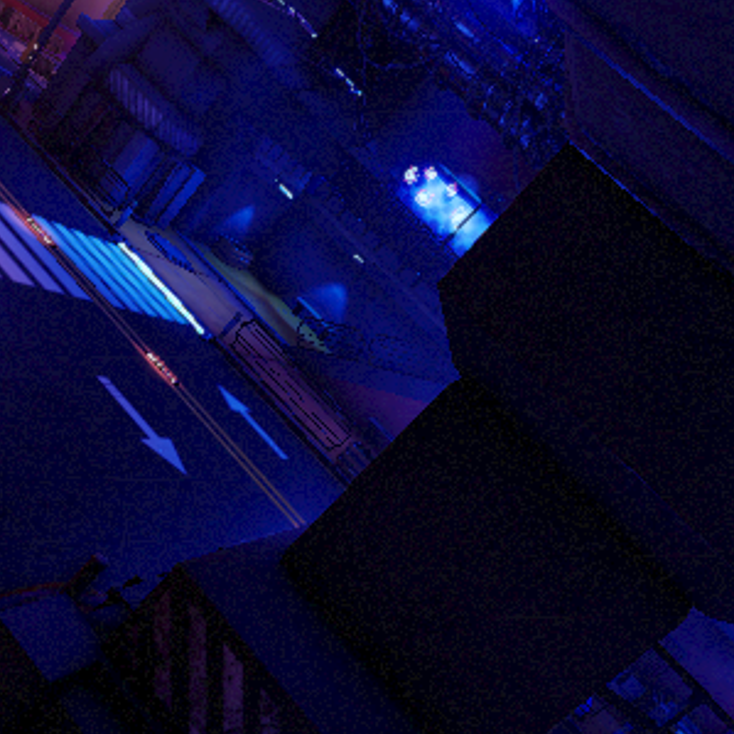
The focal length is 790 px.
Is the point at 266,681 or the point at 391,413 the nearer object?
the point at 266,681

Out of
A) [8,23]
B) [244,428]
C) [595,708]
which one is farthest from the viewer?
[8,23]

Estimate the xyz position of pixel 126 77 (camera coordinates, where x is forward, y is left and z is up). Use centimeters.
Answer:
(2890, 859, 999)

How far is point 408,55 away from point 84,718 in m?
27.1

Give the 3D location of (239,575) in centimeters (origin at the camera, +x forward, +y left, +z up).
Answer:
(550, 94, -153)

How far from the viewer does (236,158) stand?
3252 centimetres

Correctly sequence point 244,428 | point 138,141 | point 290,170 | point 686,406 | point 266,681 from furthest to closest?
point 290,170
point 138,141
point 244,428
point 266,681
point 686,406

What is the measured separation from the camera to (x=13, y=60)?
3769 centimetres

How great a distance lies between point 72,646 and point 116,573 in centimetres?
651

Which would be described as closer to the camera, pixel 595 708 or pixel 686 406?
pixel 686 406

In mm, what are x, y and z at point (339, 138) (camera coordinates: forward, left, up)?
(38669, 1412, 10419)

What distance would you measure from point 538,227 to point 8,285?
15.1 meters

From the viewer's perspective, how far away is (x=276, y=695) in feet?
16.7

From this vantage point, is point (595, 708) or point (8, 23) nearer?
point (595, 708)

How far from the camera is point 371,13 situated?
2663 centimetres

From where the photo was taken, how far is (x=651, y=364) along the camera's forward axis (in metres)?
4.61

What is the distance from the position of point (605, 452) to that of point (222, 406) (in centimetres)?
1721

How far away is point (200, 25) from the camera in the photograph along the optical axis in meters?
28.1

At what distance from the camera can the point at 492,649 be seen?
5187 mm

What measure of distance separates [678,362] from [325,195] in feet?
114

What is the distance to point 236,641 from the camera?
17.1ft

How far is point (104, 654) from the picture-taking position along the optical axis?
5.52 metres

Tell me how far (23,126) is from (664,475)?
28949 millimetres
